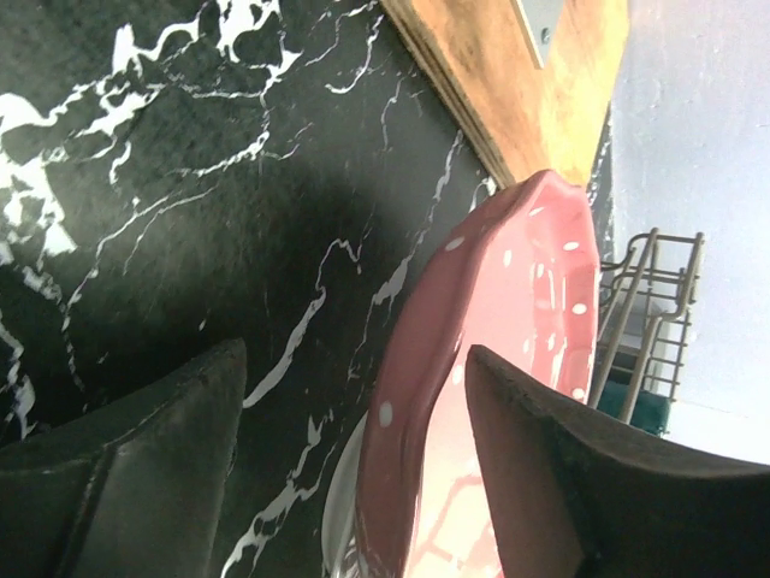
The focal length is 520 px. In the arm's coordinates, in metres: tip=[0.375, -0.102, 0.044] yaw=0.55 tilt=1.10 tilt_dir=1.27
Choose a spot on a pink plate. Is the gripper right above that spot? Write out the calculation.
Pink plate: at (503, 295)
Where the gripper would land: (353, 355)
Gap right in the picture ≈ 0.076 m
Gap up in the picture ≈ 0.005 m
Picture right, in the arm's axes = (cos(yaw), sin(yaw)) = (cos(0.55), sin(0.55)) = (0.853, 0.523)
Picture up, in the arm's axes = (-sin(yaw), cos(yaw)) = (-0.523, 0.853)
Move = gap right × picture right + gap up × picture up = 0.076 × (0.853, 0.523) + 0.005 × (-0.523, 0.853) = (0.062, 0.044) m
New position = tip + move = (0.375, -0.102) + (0.062, 0.044) = (0.437, -0.058) m
Distance to move = √(0.062² + 0.044²) = 0.076 m
Lined up (within 0.02 m)? 0.076 ≥ 0.02, so no
